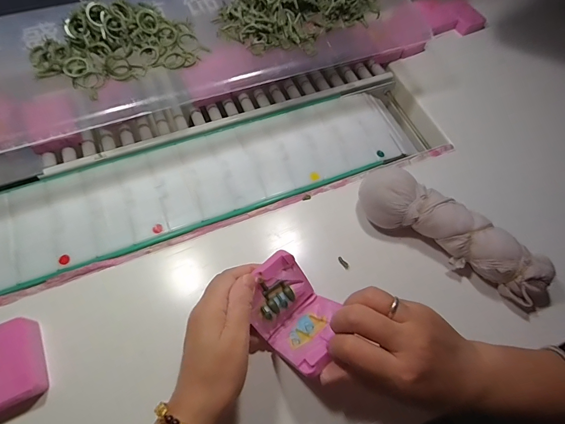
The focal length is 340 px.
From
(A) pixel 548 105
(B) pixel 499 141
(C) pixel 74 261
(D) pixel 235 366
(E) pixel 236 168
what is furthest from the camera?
(B) pixel 499 141

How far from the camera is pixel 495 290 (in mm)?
370

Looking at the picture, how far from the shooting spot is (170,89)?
47.9 cm

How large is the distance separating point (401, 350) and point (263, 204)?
22.1cm

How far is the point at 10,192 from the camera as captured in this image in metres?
0.384

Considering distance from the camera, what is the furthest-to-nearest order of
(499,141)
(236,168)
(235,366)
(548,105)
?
1. (499,141)
2. (548,105)
3. (236,168)
4. (235,366)

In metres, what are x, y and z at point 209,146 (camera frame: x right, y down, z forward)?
(-0.091, -0.081, 0.428)

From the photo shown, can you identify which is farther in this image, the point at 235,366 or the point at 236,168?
the point at 236,168

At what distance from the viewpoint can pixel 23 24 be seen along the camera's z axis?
36.5cm

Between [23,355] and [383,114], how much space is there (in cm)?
48.5

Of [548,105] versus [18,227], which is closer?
[18,227]

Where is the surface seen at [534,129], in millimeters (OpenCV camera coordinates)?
(486, -160, 664)

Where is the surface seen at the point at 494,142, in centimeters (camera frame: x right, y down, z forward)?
(45.9, -15.0, 74.6)

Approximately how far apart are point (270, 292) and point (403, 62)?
0.422 m

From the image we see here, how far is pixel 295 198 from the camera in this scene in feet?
1.348

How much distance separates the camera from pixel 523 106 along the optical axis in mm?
640

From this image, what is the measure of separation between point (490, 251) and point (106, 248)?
39.6 centimetres

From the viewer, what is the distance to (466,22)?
0.552 meters

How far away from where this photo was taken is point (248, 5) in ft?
1.240

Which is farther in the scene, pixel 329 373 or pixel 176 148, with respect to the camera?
pixel 176 148

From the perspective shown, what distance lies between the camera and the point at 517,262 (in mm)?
339

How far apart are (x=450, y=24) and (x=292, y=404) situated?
602 mm

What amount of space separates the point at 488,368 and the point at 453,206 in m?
0.161
